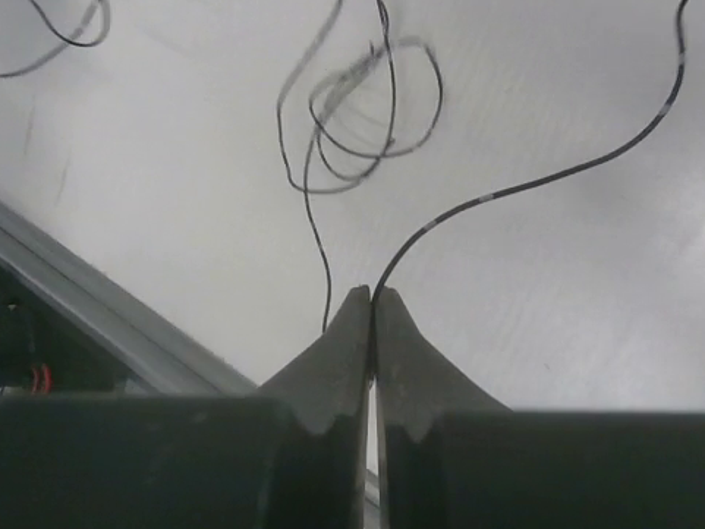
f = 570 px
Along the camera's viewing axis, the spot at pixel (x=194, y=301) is 350 mm out.
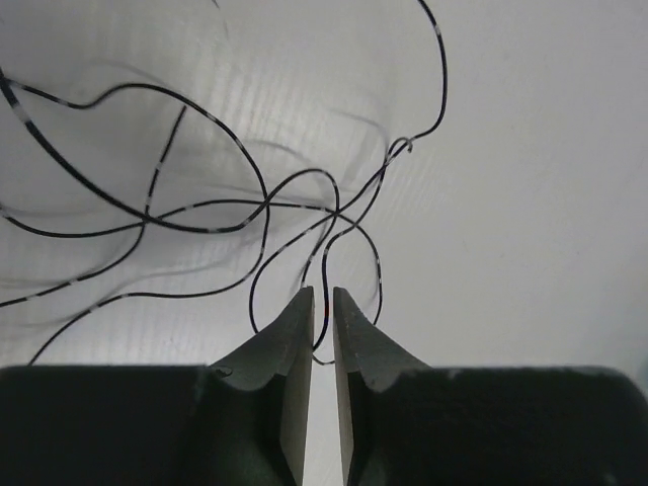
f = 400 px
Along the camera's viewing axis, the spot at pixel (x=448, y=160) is 195 mm out.
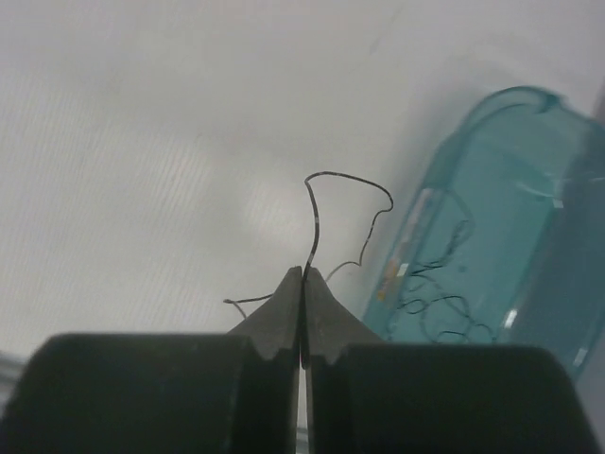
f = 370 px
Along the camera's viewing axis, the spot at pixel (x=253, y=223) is 396 mm out.
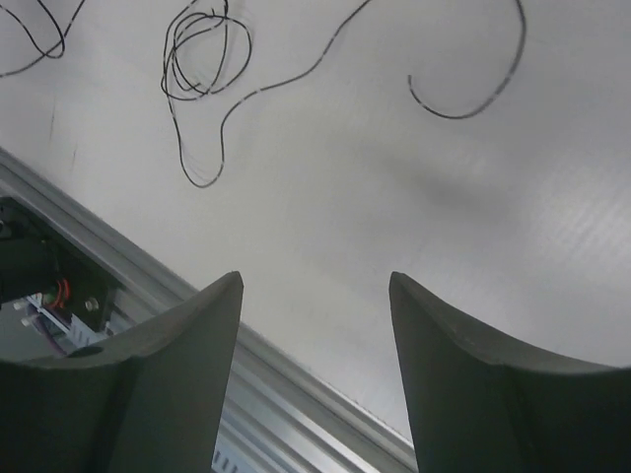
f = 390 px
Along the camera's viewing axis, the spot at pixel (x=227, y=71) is 300 mm out.
